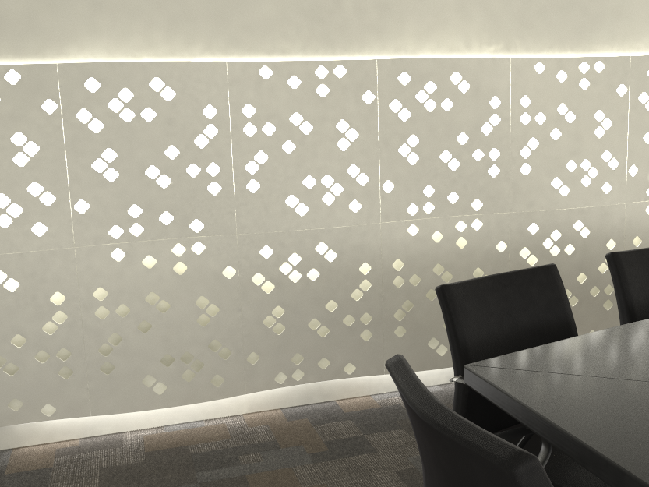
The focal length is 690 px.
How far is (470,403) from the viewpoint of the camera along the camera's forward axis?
1690mm

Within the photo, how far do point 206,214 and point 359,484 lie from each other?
1.12m

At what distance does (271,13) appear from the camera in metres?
2.64

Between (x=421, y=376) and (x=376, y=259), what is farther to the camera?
(x=421, y=376)

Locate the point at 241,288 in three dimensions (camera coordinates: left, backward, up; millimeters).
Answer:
(324, -2705, -177)

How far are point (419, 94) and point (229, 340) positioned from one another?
1.27m

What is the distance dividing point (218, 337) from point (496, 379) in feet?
5.11

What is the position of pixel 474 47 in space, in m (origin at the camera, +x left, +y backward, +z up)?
(-0.63, -2.90, 0.82)

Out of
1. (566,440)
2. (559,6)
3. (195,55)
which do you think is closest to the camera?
(566,440)

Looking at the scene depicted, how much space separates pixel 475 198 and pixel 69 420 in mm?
1872

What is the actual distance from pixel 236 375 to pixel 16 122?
4.07ft

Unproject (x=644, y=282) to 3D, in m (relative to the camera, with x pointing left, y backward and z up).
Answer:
(-0.95, -2.06, -0.12)

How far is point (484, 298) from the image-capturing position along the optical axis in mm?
1775

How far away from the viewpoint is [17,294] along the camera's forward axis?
8.06ft

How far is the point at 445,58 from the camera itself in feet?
9.14

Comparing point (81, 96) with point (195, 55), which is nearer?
point (81, 96)

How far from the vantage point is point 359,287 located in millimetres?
2846

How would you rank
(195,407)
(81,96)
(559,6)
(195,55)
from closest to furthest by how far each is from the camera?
(81,96), (195,55), (195,407), (559,6)

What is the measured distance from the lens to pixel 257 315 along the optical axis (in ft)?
8.99

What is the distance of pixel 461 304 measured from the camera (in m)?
1.71

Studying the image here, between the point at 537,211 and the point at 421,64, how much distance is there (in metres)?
0.83

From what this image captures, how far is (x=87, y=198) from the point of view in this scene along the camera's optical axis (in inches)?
98.2

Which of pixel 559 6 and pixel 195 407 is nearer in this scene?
pixel 195 407
